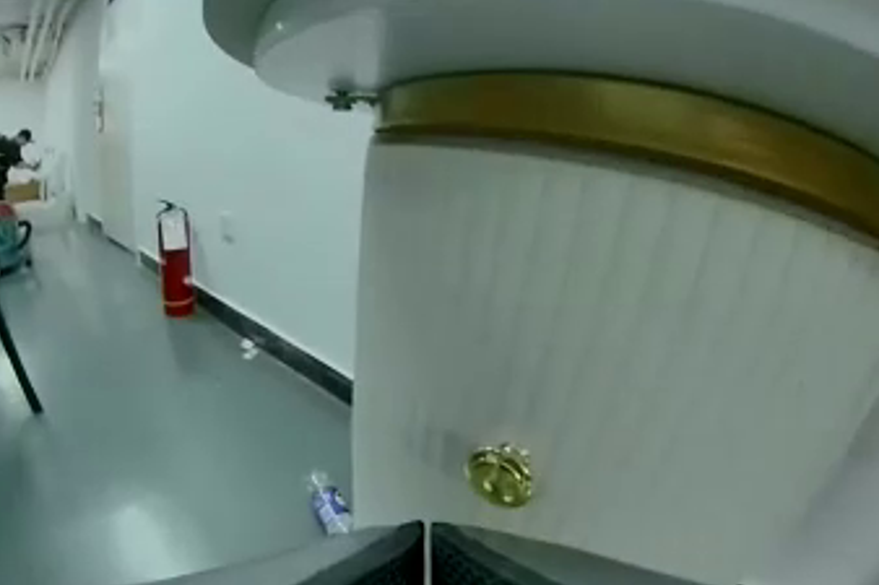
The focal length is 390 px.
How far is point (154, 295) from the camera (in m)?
1.773
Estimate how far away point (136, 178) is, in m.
1.925
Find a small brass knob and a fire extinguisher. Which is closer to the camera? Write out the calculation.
Small brass knob: pixel (498, 471), depth ≈ 13.8 cm
Fire extinguisher: pixel (175, 219), depth ≈ 138.4 cm
Compare the depths: 13.8 < 138.4
Closer: small brass knob
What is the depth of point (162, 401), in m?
1.056
